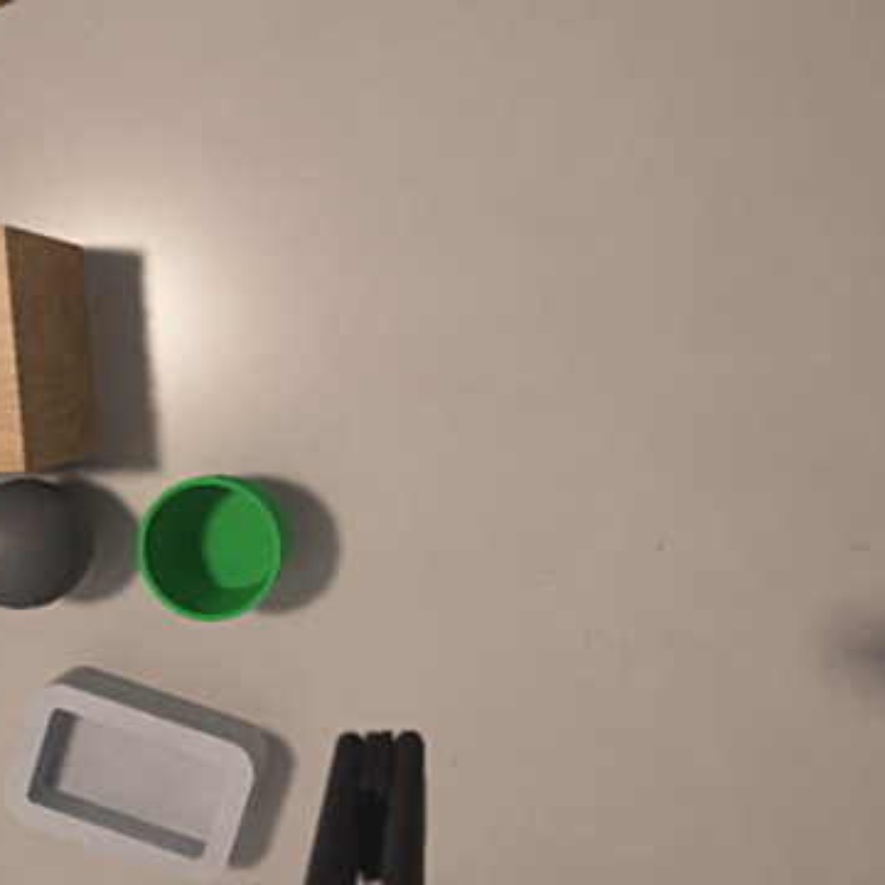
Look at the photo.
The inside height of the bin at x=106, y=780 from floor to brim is 1.3 centimetres.
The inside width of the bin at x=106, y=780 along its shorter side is 3.4 centimetres.
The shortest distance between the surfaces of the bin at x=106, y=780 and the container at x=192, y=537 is 3.8 centimetres.
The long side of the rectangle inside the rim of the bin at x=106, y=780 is 6.3 centimetres.
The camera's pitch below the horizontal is 84°.
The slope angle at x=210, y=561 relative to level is 1°.
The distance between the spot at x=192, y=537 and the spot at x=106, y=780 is 9.0 centimetres.
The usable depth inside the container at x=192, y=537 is 2.7 centimetres.
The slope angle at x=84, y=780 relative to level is 0°.
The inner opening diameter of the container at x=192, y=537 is 4.2 centimetres.
